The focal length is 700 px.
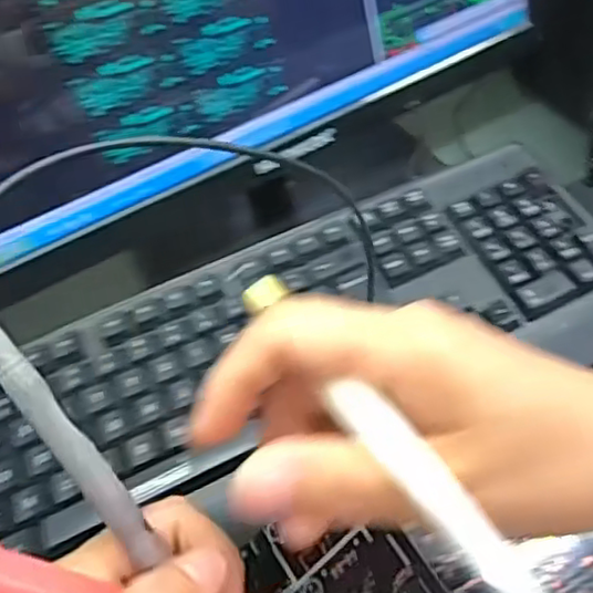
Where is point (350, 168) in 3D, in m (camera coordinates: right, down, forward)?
(0.043, -0.104, 0.550)

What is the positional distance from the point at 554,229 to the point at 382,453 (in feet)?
0.94

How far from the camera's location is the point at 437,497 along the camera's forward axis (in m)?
0.18

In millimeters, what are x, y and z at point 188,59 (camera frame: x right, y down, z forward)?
(-62, -138, 394)

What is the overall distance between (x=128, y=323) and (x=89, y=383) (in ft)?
0.13

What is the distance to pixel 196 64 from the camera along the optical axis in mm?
398

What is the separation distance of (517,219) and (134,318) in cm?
24.4

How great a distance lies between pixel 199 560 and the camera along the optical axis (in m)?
0.24

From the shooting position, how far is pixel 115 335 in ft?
1.40

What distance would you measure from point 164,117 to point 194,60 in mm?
38

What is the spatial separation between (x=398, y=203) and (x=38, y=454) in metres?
0.25

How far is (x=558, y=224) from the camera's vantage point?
17.42 inches

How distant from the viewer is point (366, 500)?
0.646ft

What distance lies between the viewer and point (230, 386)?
0.22 metres

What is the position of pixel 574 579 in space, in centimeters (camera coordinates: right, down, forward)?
(11.9, 11.6, 31.5)

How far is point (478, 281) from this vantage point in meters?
0.43

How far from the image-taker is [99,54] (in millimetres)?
372

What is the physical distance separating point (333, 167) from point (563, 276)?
21.2 centimetres
